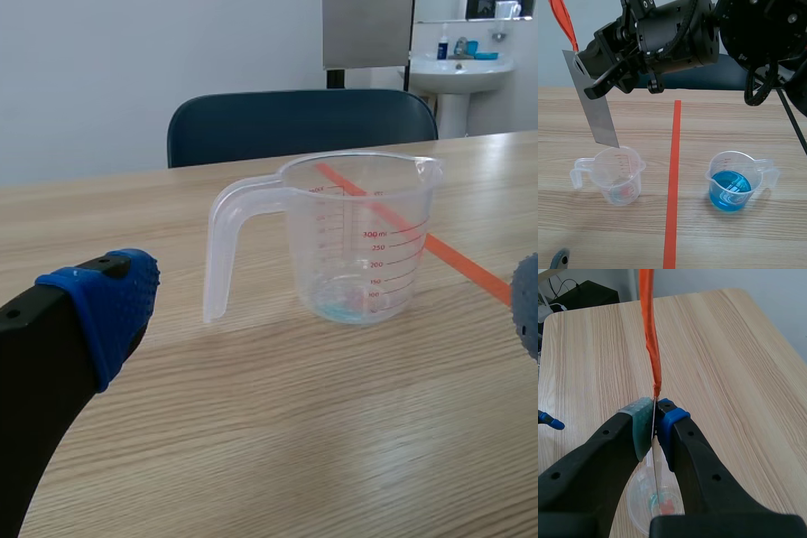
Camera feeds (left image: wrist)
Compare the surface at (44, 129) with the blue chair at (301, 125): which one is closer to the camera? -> blue chair at (301, 125)
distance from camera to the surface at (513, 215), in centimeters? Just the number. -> 41.5
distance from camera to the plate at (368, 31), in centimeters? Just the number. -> 127.2
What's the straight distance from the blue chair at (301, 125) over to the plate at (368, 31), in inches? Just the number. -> 29.0
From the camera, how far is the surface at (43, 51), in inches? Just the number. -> 48.2
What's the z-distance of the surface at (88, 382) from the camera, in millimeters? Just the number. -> 93
